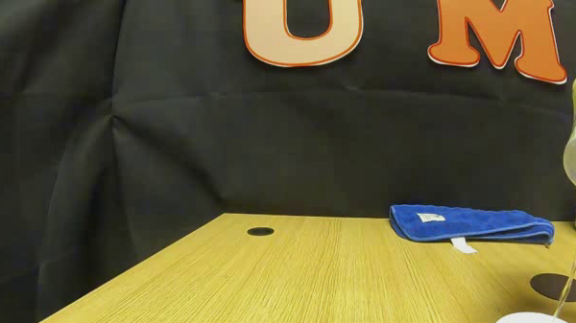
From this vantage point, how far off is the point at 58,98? 486 millimetres
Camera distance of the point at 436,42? 579 millimetres
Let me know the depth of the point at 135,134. 674 millimetres
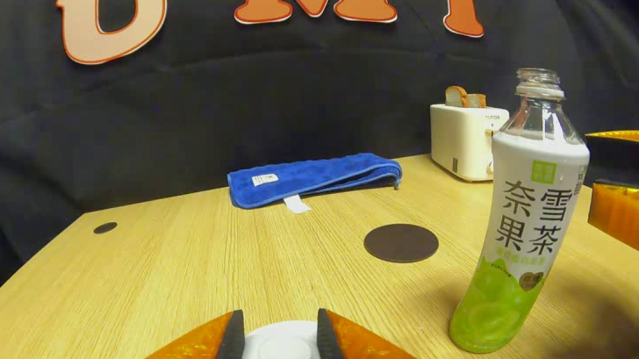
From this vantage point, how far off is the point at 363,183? 539 millimetres
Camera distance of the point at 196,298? 254 millimetres
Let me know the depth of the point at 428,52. 572 millimetres
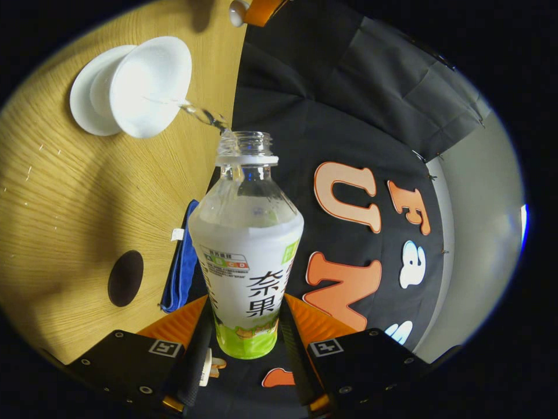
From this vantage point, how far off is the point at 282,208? 83 millimetres
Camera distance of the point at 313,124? 613 millimetres
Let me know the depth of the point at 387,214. 609 millimetres
